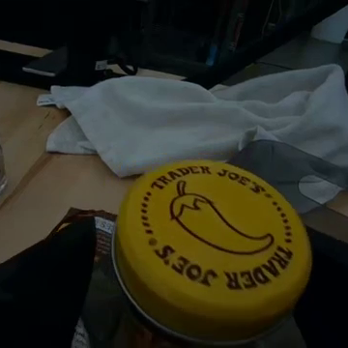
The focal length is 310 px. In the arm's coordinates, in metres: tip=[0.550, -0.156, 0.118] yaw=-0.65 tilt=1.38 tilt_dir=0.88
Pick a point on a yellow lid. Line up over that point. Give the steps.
Yellow lid: at (211, 242)
Where the gripper would land: (182, 231)
Gap right in the image ≈ -0.001 m
Gap up in the image ≈ -0.030 m
Image right, in the arm's axes = (cos(yaw), sin(yaw)) = (cos(-0.65), sin(-0.65)) = (0.796, -0.605)
Image up, in the arm's axes = (-sin(yaw), cos(yaw)) = (0.605, 0.796)
Move = gap right · image right + gap up · image up = -0.001 · (0.796, -0.605) + (-0.030) · (0.605, 0.796) = (-0.019, -0.023) m
Target = tip + move = (0.550, -0.156) + (-0.019, -0.023) = (0.531, -0.179) m
Length of the move = √((-0.019)² + (-0.023)²) = 0.030 m
Lined up before moving (within 0.02 m)? 0.030 ≥ 0.02, so no
